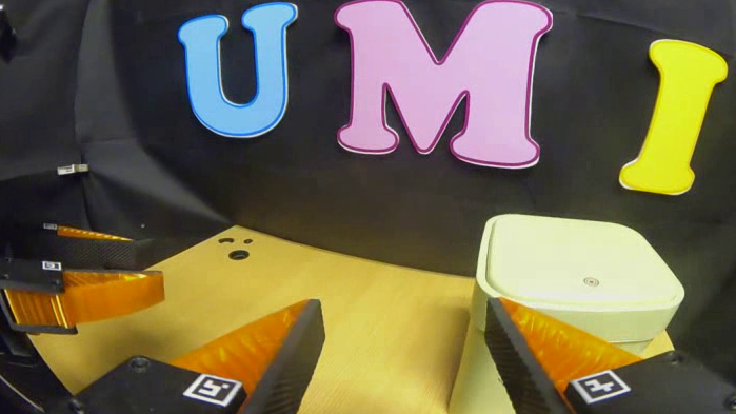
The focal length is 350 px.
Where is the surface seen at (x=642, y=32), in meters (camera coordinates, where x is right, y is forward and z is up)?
(0.410, 0.310, 0.283)

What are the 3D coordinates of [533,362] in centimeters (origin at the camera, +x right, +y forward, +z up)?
(5.2, 9.0, -6.0)

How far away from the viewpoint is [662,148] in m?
0.380

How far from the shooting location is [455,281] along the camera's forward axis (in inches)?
27.61

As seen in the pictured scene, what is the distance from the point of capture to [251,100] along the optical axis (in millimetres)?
598

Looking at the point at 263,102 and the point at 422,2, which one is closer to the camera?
the point at 422,2

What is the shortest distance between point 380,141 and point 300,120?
0.540 feet

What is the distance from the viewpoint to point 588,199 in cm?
48.5

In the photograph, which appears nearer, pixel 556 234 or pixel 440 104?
pixel 556 234

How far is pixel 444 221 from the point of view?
0.627m

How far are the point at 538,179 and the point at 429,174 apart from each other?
18.9 centimetres

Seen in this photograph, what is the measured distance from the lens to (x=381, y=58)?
0.489 m

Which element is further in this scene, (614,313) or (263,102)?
(263,102)

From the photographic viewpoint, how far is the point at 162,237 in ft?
2.773

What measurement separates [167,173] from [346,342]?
0.695m

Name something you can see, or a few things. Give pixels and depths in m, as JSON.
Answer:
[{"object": "pale green plastic garbage bin", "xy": [570, 300], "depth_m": 0.224}]

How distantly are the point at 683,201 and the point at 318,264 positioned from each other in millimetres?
778

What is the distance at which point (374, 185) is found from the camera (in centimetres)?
63.8
